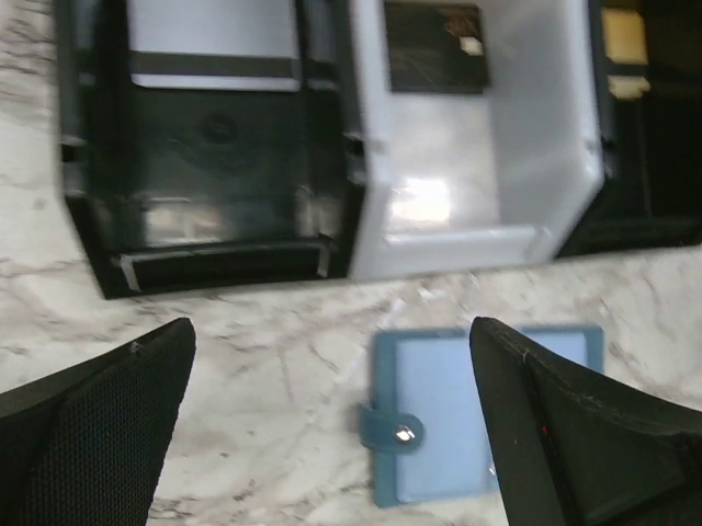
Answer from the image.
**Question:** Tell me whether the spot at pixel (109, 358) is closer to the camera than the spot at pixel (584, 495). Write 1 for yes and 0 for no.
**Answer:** 0

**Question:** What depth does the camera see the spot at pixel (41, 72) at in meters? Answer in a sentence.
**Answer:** The spot at pixel (41, 72) lies at roughly 0.247m from the camera.

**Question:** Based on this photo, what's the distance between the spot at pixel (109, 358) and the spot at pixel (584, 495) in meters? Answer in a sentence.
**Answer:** The segment joining the spot at pixel (109, 358) and the spot at pixel (584, 495) has a length of 0.099m.

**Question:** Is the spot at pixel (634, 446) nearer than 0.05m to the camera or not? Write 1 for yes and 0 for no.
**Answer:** 0

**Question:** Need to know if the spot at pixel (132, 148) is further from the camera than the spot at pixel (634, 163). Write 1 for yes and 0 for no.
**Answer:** 0

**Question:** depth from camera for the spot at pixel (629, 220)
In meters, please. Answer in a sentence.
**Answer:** Along the camera's viewing axis, the spot at pixel (629, 220) is 0.278m out.

